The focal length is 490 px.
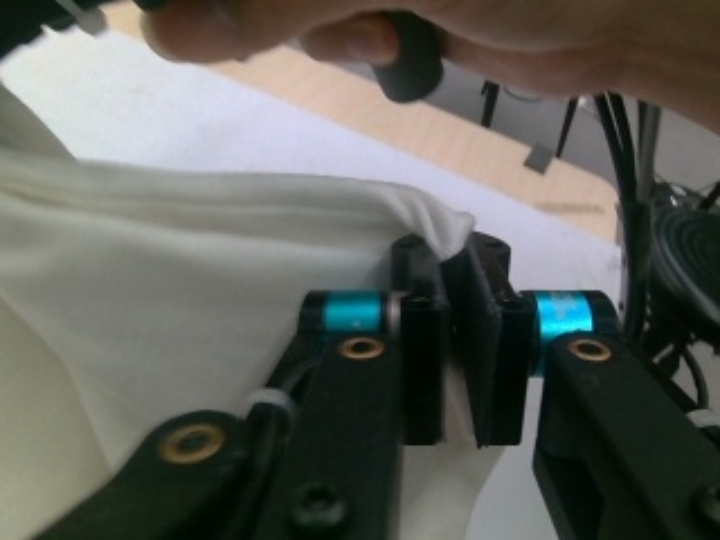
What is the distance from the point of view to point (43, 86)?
0.35m

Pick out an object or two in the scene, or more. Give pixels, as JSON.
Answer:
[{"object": "fabric", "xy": [151, 293]}]

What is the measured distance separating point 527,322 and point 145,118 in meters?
0.33

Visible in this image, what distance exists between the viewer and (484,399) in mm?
89

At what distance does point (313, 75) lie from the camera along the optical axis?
0.44 meters

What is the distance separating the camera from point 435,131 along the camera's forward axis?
41.6 centimetres

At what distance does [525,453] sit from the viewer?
224 millimetres

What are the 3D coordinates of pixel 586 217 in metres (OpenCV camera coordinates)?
(0.186, -0.044, 0.386)

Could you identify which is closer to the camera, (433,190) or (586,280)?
(586,280)

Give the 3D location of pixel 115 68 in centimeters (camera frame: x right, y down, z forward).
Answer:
(-18.0, -14.9, 37.7)

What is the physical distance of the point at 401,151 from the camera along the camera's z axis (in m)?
0.37

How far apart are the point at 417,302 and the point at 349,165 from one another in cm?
27.6

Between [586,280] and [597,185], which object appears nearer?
[586,280]

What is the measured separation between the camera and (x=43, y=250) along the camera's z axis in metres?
0.16

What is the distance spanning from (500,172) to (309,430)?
1.238 ft

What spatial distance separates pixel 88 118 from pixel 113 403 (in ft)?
0.78

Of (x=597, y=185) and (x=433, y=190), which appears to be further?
(x=597, y=185)

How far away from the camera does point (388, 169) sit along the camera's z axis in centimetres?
35.5
